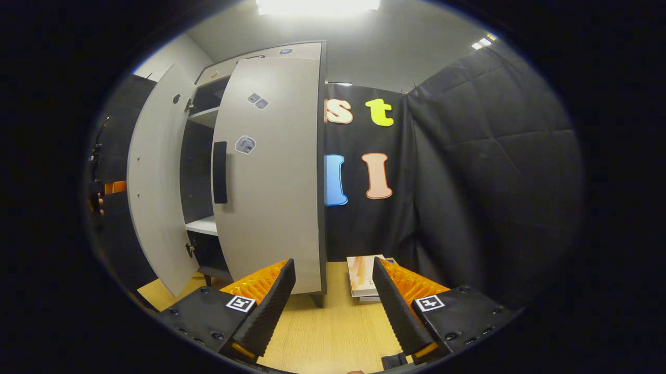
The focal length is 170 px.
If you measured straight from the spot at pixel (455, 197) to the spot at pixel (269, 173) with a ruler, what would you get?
81 cm
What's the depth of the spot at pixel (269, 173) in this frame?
36 cm
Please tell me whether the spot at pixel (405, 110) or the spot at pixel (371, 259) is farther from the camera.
The spot at pixel (405, 110)
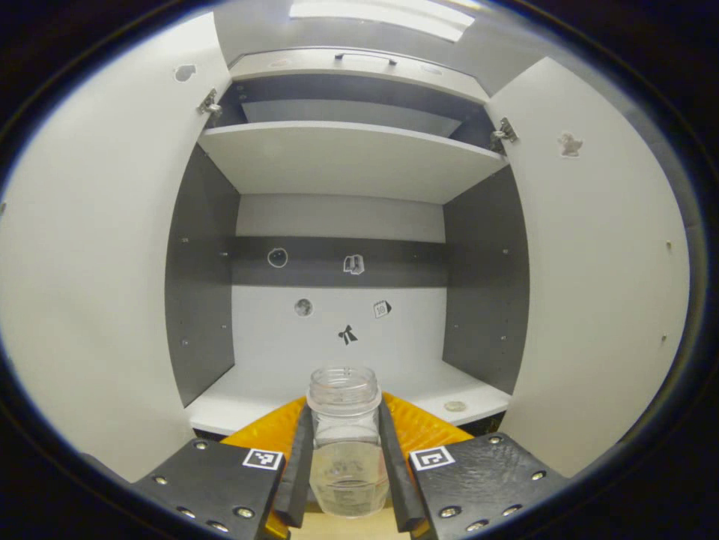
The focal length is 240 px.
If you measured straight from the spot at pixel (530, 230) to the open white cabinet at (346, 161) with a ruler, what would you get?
33 cm
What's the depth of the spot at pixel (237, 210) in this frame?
48 cm
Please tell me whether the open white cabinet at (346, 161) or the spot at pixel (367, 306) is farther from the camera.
The spot at pixel (367, 306)
